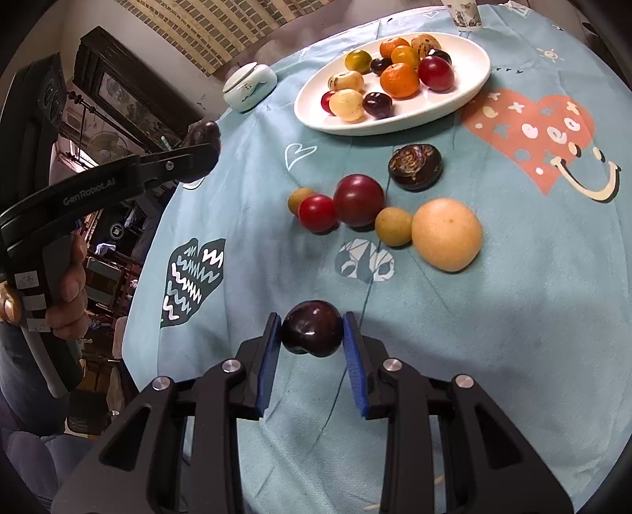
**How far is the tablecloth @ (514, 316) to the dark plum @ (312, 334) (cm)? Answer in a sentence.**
The real-world distance between the tablecloth @ (514, 316) and the dark plum @ (312, 334) is approximately 11.5 cm.

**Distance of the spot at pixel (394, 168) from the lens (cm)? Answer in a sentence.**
Relative to the camera, the spot at pixel (394, 168) sits at a depth of 16.7 cm.

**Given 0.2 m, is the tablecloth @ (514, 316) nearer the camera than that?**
Yes

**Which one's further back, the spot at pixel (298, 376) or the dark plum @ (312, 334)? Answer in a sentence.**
Between the spot at pixel (298, 376) and the dark plum @ (312, 334), the greater distance from the camera belongs to the spot at pixel (298, 376).

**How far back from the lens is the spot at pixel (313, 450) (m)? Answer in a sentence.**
The spot at pixel (313, 450) lies at roughly 0.128 m from the camera.

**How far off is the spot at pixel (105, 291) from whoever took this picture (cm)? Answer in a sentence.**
The depth of the spot at pixel (105, 291) is 210.2 cm.

